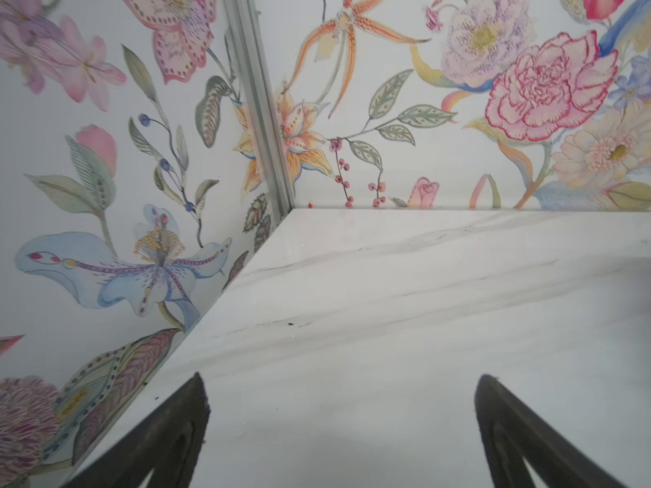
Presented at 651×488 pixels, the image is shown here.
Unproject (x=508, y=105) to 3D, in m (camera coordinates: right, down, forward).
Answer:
(0.280, -0.197, 0.396)

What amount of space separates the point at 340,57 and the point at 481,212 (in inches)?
12.78

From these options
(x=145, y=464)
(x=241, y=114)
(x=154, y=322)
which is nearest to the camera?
(x=145, y=464)

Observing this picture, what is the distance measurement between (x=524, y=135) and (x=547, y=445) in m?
0.478

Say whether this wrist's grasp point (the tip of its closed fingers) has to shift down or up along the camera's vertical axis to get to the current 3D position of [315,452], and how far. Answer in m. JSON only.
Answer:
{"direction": "down", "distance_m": 0.087}

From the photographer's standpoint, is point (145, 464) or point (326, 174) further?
point (326, 174)

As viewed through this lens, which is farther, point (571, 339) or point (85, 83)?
point (85, 83)

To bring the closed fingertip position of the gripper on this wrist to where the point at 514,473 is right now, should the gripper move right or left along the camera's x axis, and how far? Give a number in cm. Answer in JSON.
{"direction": "right", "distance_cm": 4.9}

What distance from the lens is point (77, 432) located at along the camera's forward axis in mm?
269

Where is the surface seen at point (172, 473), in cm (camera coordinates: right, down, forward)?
(-4.4, 6.2, 8.4)

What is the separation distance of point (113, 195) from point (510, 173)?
0.547m

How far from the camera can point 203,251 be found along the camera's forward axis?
0.403 m

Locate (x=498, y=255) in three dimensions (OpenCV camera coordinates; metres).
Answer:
(0.220, 0.013, 0.335)

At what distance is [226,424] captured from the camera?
22.1cm

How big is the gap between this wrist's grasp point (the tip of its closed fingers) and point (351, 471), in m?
0.126

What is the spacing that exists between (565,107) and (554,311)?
0.307 m

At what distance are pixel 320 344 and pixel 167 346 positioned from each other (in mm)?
210

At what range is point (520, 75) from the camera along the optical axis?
1.234 feet

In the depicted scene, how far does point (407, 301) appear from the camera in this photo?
0.968 ft

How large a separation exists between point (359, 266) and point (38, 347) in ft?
1.010

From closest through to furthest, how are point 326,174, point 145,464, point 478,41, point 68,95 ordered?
point 145,464
point 68,95
point 478,41
point 326,174

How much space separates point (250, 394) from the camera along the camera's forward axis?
0.780ft

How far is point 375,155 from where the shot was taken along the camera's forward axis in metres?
0.490

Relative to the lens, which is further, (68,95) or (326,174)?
(326,174)

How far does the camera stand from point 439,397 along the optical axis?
209mm

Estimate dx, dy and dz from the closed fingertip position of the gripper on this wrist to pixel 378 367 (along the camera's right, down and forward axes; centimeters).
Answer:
(4.1, 5.1, 14.3)

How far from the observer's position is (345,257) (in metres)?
0.379
